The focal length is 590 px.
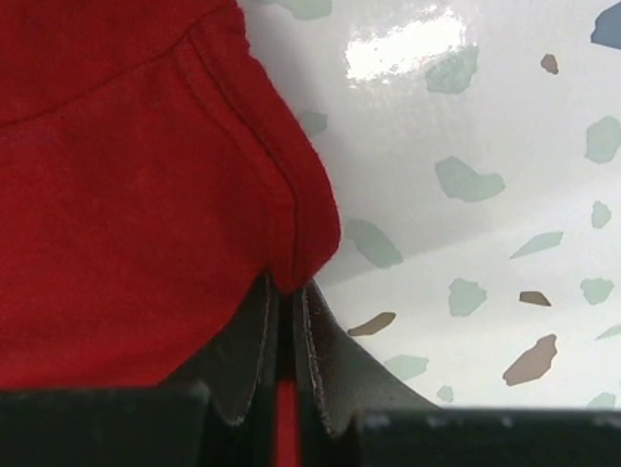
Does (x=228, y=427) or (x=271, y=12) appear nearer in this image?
(x=228, y=427)

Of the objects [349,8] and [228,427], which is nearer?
[228,427]

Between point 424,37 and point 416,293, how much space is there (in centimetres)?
6.9

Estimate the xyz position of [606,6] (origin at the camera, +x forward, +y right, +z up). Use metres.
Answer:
(0.116, 0.059, 0.045)

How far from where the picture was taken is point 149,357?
0.514ft

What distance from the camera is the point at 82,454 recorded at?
0.104 feet

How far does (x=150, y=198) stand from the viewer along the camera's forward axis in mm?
130

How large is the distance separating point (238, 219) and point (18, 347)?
7.0cm

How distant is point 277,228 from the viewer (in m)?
0.132

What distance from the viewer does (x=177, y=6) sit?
0.356 ft

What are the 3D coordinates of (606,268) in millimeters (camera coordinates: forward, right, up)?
(159, 79, -9)

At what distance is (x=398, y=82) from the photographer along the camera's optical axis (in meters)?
0.122

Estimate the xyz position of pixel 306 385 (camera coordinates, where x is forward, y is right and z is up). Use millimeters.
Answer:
(80, -1, -21)

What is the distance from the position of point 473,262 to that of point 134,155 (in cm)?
8.9

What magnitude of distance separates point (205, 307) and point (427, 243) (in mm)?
58

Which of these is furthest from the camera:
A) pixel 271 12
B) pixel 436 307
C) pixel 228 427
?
pixel 436 307

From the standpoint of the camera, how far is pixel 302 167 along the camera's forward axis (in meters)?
0.126

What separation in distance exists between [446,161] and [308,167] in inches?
1.29

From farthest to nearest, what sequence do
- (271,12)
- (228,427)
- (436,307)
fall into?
(436,307), (271,12), (228,427)

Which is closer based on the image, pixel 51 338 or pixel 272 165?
pixel 272 165

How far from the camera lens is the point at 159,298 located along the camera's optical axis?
0.473 feet

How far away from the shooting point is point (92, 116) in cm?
11.9
